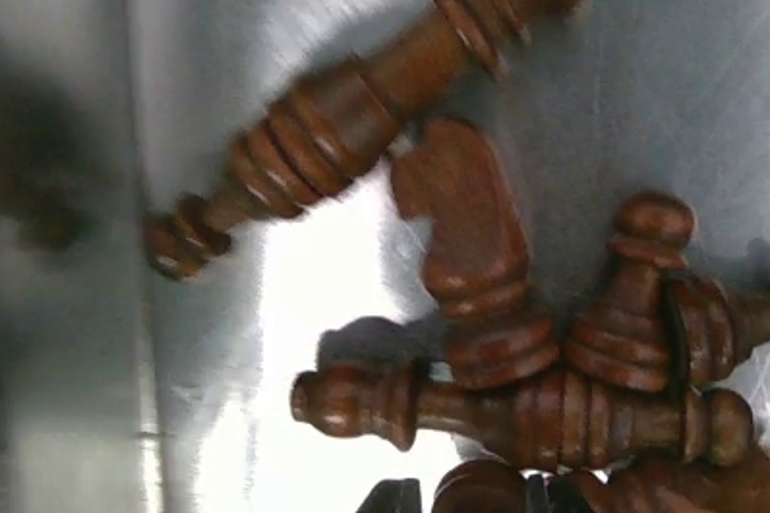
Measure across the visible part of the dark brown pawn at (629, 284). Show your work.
True size: about 2.8 cm
Opposite edges: (614, 384), (645, 191)
Apparent size = sqrt((645 - 614)^2 + (384 - 191)^2) = 195 px
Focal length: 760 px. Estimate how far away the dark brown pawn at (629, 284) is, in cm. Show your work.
Depth = focal length * true size / apparent size = 760 * 2.8 / 195 = 10.9 cm
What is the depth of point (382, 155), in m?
0.108
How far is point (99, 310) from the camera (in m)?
0.113
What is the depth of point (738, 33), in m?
0.108
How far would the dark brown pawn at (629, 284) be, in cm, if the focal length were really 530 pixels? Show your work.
Depth = focal length * true size / apparent size = 530 * 2.8 / 195 = 7.6 cm
